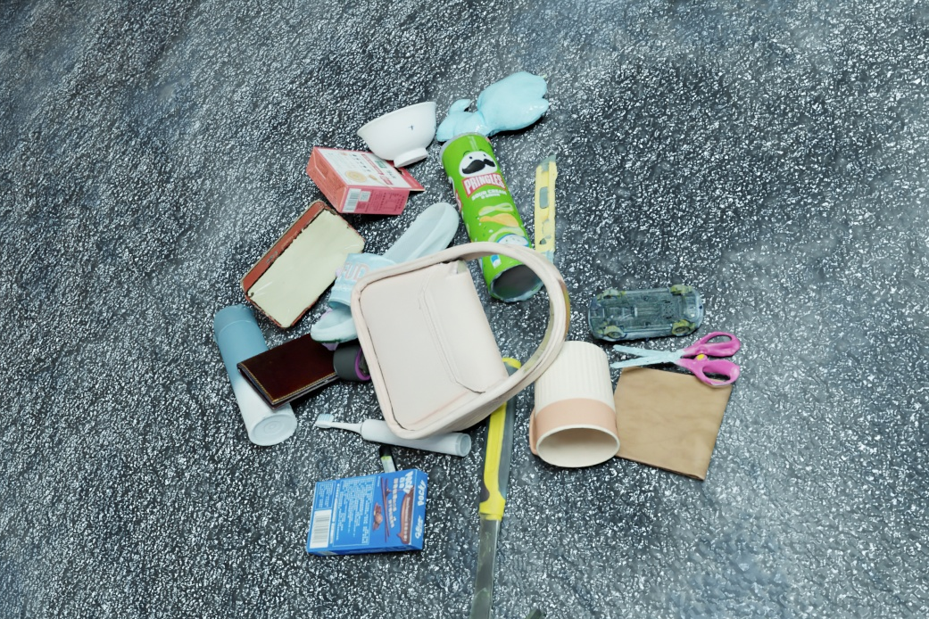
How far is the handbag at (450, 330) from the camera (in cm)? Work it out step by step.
Edges: (367, 366), (568, 301)
True size parallel to the image plane ≈ 22.5 cm
Size in pixels = √((568 - 367)² + (366 - 301)²) = 211 px
Focal length ≈ 820 px
Depth = focal length × true size / size in pixels = 820 × 22.5 / 211 = 87.4 cm
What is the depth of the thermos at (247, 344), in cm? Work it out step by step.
Edges: (223, 308), (277, 444)
True size parallel to the image plane ≈ 19.8 cm
Size in pixels = √((277 - 223)² + (444 - 308)²) = 146 px
Depth = focal length × true size / size in pixels = 820 × 19.8 / 146 = 111.2 cm
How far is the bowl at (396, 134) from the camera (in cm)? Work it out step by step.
Edges: (357, 132), (435, 132)
True size parallel to the image plane ≈ 11.0 cm
Size in pixels = 435 - 357 = 78 px
Depth = focal length × true size / size in pixels = 820 × 11.0 / 78 = 115.6 cm
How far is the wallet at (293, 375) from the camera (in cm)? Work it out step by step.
Edges: (253, 387), (333, 353)
True size parallel to the image plane ≈ 11.3 cm
Size in pixels = √((333 - 253)² + (387 - 353)²) = 87 px
Depth = focal length × true size / size in pixels = 820 × 11.3 / 87 = 106.5 cm
